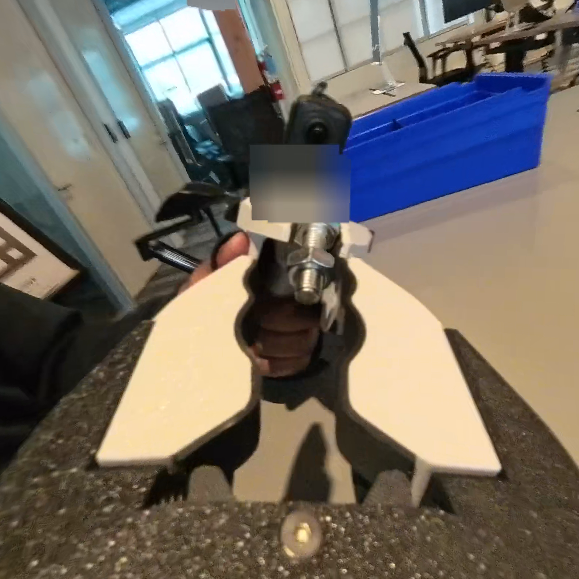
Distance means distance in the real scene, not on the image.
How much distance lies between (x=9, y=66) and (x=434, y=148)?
2959mm

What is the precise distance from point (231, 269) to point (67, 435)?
0.061 metres

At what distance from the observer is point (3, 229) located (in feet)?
2.484

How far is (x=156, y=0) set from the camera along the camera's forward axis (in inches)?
166.57

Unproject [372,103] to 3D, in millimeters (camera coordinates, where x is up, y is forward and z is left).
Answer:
(980, 1846, -441)

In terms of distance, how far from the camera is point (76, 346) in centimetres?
40.2

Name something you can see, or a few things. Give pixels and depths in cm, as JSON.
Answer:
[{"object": "hex nut", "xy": [309, 262], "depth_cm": 12.5}]

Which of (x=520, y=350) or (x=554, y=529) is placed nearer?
(x=554, y=529)

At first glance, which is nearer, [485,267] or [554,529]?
[554,529]

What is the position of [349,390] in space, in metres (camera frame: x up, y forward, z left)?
(-0.021, 0.074, -0.013)

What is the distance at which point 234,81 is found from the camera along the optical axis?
4797 mm

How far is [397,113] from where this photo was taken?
1.907ft

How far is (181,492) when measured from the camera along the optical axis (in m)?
0.066

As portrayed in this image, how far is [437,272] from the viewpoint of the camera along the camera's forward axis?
33.1 cm

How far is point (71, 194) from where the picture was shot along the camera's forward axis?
2484mm

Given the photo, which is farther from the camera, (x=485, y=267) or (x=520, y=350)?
(x=485, y=267)

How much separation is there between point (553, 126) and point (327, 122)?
1.634 feet

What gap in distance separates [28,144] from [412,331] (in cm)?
285.9
